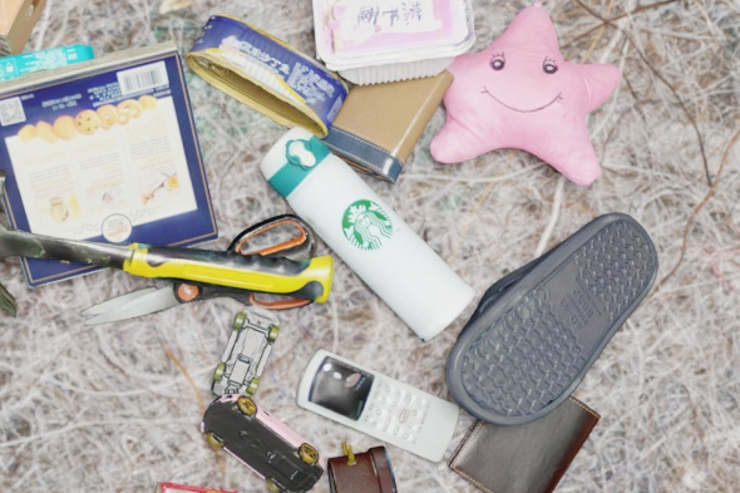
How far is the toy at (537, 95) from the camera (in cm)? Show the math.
Edge pixels: (430, 151), (621, 74)
Actual size parallel to the image plane ≈ 19.1 cm
Size in pixels = √((621 - 430)² + (151 - 74)²) = 206 px
Focal length ≈ 1150 px
Distance = focal length · actual size / size in pixels = 1150 · 19.1 / 206 = 106.6 cm
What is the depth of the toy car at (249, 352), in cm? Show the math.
Edge pixels: (262, 309), (230, 395)
Actual size parallel to the image plane ≈ 8.4 cm
Size in pixels = √((262 - 230)² + (395 - 309)²) = 92 px
Distance = focal length · actual size / size in pixels = 1150 · 8.4 / 92 = 105.0 cm
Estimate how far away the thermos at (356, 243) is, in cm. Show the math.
Edge pixels: (275, 142), (453, 322)
Actual size parallel to the image plane ≈ 23.0 cm
Size in pixels = √((453 - 275)² + (322 - 142)²) = 253 px
Distance = focal length · actual size / size in pixels = 1150 · 23.0 / 253 = 104.5 cm
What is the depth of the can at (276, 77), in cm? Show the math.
Edge pixels: (198, 36), (335, 115)
Actual size parallel to the image plane ≈ 14.5 cm
Size in pixels = √((335 - 198)² + (115 - 36)²) = 158 px
Distance = focal length · actual size / size in pixels = 1150 · 14.5 / 158 = 105.5 cm
